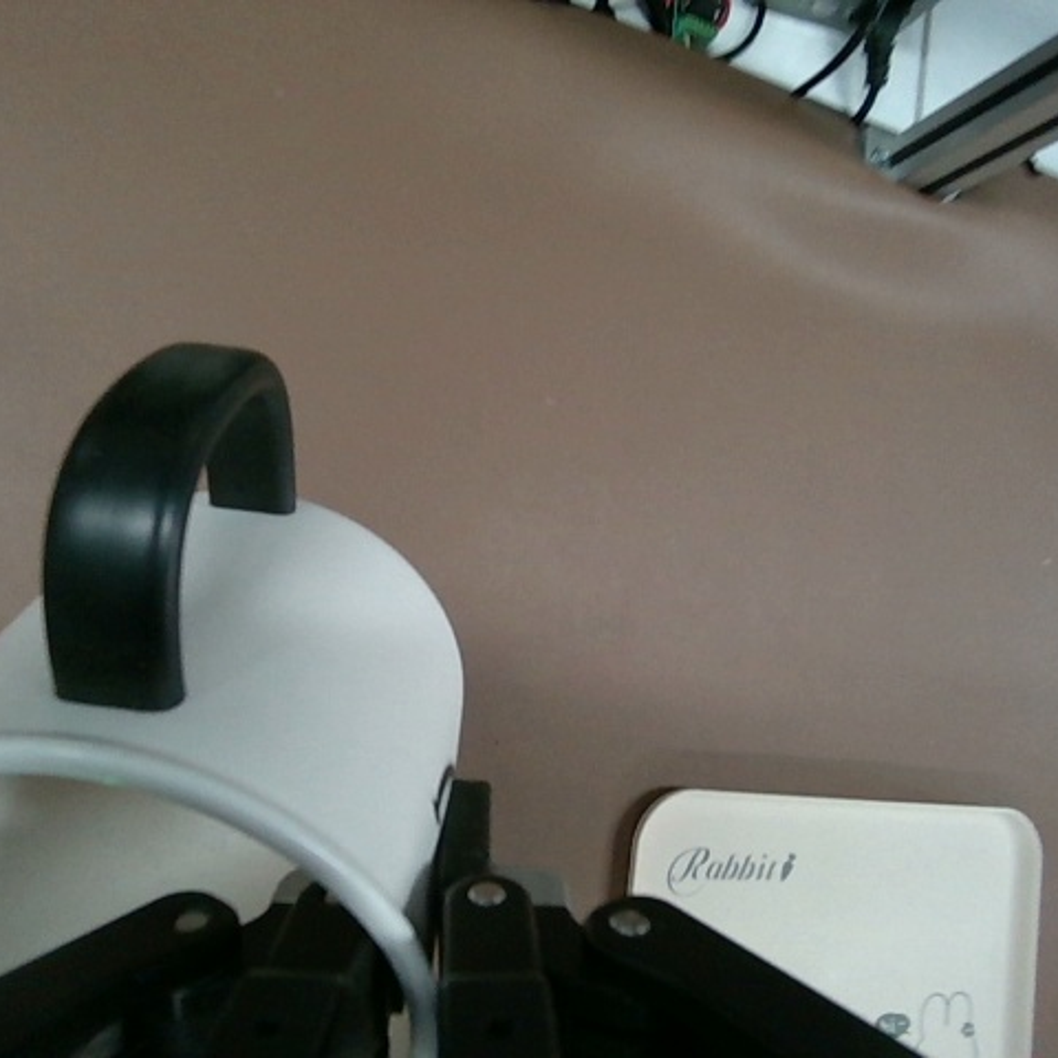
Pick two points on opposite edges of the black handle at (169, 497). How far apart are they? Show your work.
True size ≈ 5.3 cm
Edge pixels: (57, 690), (254, 353)
Size in pixels = √((254 - 57)² + (690 - 353)²) = 390 px
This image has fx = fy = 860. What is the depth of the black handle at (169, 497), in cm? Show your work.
Distance = focal length × true size / size in pixels = 860 × 5.3 / 390 = 11.7 cm
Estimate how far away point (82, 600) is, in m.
0.098
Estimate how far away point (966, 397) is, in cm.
58.2
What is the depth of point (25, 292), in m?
0.397
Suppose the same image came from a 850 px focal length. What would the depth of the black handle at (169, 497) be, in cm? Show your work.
Distance = focal length × true size / size in pixels = 850 × 5.3 / 390 = 11.6 cm
